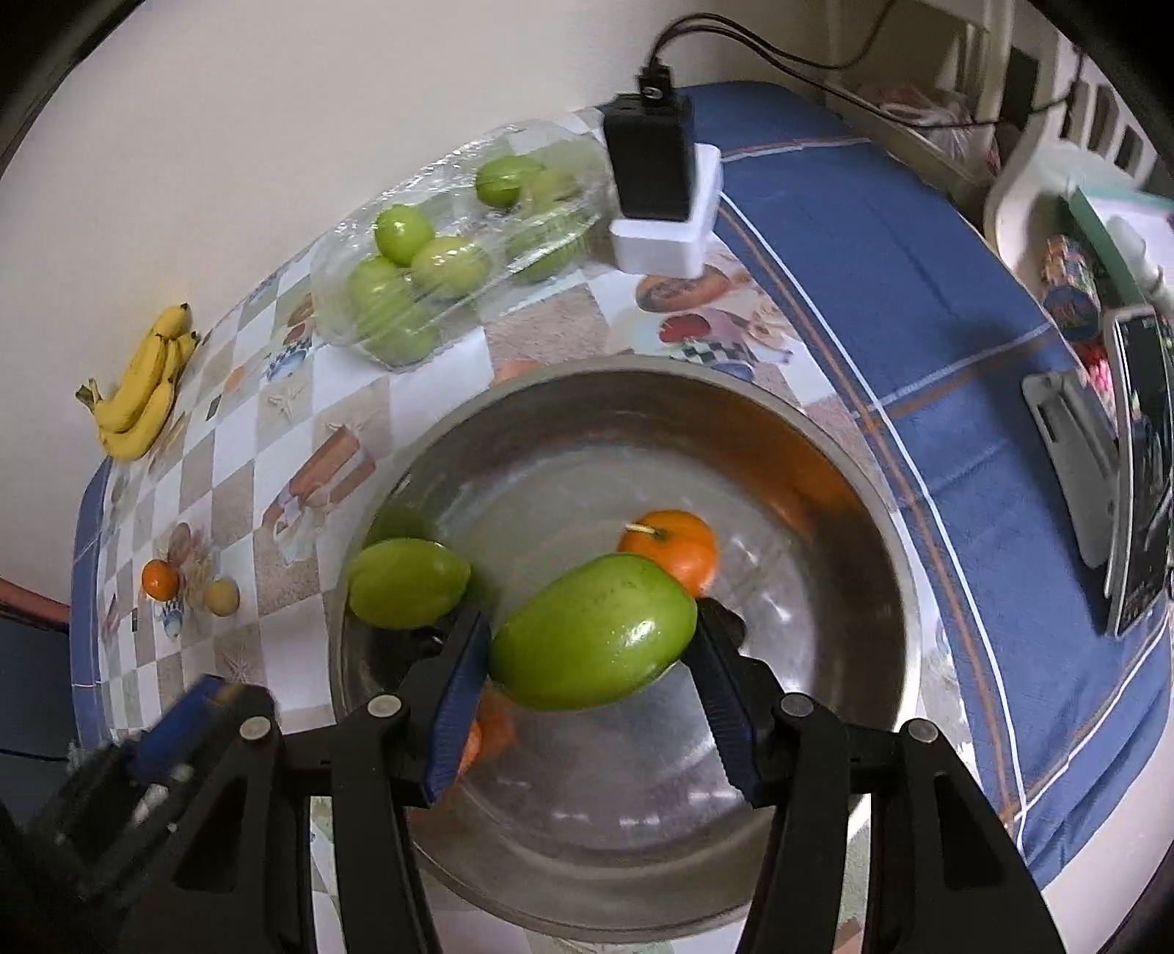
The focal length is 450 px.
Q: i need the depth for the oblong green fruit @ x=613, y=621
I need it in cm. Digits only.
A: 10
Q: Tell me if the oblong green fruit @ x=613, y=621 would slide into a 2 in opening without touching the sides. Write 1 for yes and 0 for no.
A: 1
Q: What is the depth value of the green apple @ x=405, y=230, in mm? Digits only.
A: 242
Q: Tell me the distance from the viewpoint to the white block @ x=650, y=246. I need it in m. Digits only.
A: 0.21
